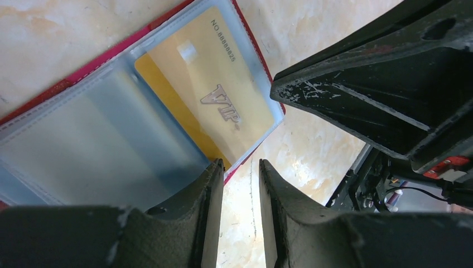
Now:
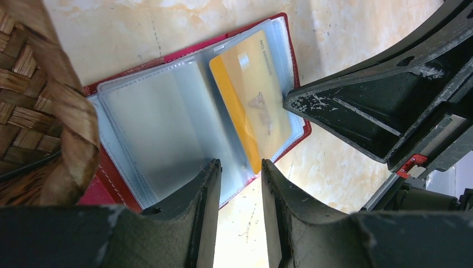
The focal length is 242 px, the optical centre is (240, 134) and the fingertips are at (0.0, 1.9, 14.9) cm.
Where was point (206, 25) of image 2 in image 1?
[65, 28]
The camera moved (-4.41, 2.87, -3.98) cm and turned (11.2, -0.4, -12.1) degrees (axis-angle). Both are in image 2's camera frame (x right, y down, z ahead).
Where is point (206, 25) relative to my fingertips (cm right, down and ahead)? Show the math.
In image 1: (65, 28)
Lens distortion: small
Corrected for the turn = (65, 28) rotated by (-11.2, 0.4, 12.1) degrees = (100, 50)
Parallax in x = 100 − 206 = -106 px
Pixels from centre = 100 − 240 = -140 px
Depth = (focal length × move right − pixels from centre × move ahead) / parallax = (242 × (-4.41) − (-140) × (-3.98)) / (-106) = (-1067.22 − 557.2) / (-106) = -1624.42 / (-106) = 15.3 cm
Right of the camera = (x − centre x) × depth / focal length = (206 − 240) × 15.3 / 242 = -2.1 cm
Down from the camera = (y − centre y) × depth / focal length = (25 − 134) × 15.3 / 242 = -6.9 cm
From the fingertips = (right, down, depth) − fingertips = (-2.1, -6.9, 15.3) − (0.0, 1.9, 14.9) = (-2.1, -8.8, 0.4) cm
Between the fingers? no
